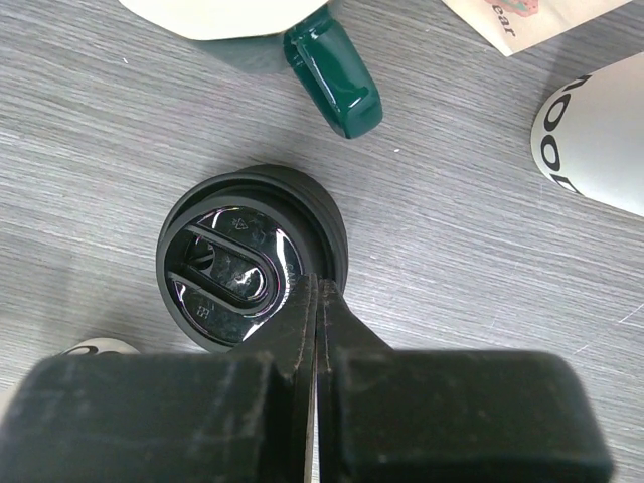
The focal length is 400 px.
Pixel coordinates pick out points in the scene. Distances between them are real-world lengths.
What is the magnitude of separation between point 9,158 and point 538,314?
331 mm

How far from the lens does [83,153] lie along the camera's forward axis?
219 mm

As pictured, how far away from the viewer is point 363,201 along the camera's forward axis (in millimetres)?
232

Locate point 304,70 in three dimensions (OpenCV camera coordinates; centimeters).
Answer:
(-0.8, -7.4, 17.1)

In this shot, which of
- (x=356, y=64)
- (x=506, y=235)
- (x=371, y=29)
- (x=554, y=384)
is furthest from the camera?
(x=506, y=235)

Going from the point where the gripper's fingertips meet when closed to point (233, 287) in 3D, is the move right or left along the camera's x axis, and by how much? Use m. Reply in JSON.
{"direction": "left", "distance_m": 0.036}

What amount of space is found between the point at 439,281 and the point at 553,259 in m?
0.074

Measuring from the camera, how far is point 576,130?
0.179 m

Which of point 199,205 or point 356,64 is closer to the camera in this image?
point 356,64

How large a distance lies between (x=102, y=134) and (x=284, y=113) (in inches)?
4.01

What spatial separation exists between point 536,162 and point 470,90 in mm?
58

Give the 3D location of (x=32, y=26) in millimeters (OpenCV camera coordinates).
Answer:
(-151, -111, 202)

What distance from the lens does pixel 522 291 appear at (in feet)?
0.820

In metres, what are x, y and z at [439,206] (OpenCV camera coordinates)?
(0.069, -0.020, 0.234)

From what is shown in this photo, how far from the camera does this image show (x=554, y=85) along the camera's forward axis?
22.0 cm

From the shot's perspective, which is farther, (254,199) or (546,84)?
(546,84)

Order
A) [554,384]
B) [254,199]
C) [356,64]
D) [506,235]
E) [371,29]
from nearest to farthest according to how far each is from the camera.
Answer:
[554,384], [356,64], [254,199], [371,29], [506,235]

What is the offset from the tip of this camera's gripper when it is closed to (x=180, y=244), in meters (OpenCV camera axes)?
(-0.059, -0.017, 0.020)

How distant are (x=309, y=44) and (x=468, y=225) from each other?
15.9 centimetres

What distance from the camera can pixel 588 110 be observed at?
173 millimetres

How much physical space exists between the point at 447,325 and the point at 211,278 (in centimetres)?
15.7

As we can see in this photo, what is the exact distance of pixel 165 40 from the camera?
0.677ft

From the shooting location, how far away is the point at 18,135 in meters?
0.215

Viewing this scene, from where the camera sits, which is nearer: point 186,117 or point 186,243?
point 186,243

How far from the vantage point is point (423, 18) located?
208mm

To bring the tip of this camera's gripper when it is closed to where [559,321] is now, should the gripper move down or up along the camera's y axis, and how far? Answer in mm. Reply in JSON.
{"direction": "down", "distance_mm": 35}

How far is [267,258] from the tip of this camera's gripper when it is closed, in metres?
0.028
